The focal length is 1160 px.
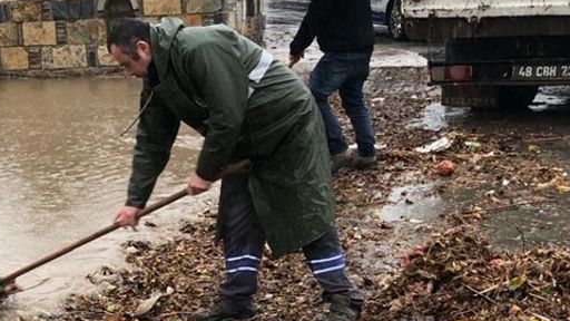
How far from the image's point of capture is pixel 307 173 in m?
5.28

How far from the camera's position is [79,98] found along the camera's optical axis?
13.6 metres

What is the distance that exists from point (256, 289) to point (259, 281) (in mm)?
569

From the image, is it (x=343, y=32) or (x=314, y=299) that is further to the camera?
(x=343, y=32)

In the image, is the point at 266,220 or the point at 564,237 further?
the point at 564,237

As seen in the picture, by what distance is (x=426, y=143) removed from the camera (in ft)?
32.5

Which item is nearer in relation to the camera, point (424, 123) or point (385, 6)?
point (424, 123)

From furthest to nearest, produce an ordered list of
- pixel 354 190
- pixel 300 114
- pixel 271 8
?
pixel 271 8, pixel 354 190, pixel 300 114

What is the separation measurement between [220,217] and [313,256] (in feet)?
1.65

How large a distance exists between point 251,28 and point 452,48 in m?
6.62

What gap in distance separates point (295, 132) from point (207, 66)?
0.55 metres

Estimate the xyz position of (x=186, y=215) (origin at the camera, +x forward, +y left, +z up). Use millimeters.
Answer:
(7962, 674, -376)

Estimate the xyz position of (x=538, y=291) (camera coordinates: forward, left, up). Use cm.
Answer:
(522, -109, -57)

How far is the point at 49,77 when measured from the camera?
50.3 ft

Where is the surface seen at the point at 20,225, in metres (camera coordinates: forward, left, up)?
(7.67, 1.78, -0.43)

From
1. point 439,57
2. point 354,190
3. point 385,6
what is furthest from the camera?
point 385,6

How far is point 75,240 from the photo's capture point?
719 centimetres

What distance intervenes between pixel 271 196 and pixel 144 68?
2.72 ft

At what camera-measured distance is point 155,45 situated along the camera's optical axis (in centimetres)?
502

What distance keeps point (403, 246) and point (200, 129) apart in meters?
1.93

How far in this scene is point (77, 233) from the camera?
7.42 meters

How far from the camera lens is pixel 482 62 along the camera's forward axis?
10.2m

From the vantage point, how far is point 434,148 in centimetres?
949
